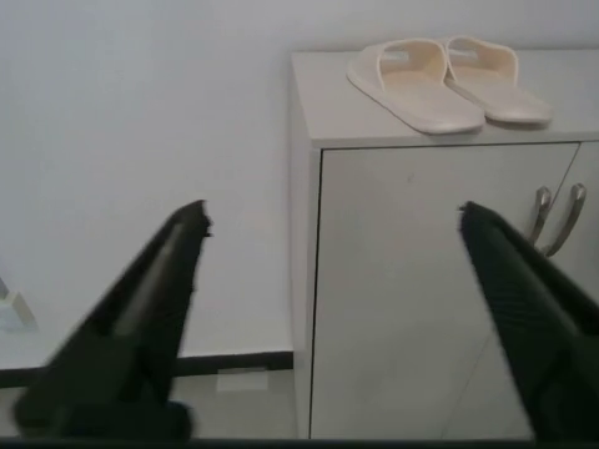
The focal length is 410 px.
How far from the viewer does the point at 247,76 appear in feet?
1.74

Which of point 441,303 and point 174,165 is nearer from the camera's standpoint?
point 441,303

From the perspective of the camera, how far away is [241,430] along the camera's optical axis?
78.8 cm

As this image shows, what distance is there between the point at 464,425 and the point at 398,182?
0.54 meters

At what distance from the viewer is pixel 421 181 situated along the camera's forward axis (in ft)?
1.11

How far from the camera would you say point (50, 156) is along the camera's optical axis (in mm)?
561

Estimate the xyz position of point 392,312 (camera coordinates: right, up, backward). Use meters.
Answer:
(0.102, -0.096, -0.443)

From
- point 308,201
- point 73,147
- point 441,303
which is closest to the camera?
point 308,201

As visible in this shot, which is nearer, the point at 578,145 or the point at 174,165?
the point at 578,145

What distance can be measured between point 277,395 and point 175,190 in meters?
0.49

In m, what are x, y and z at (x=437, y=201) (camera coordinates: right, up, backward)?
(0.121, 0.021, -0.354)

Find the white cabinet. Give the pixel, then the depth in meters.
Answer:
(429, 287), 0.425 meters

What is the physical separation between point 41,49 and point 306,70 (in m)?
0.32

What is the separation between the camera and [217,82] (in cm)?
53.2

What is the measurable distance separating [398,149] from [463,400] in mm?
469

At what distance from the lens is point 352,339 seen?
466mm

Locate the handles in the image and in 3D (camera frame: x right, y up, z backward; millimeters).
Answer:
(575,210), at (257, 13, -372)

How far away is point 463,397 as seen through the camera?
59.7cm

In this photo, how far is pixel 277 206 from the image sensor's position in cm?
64.3
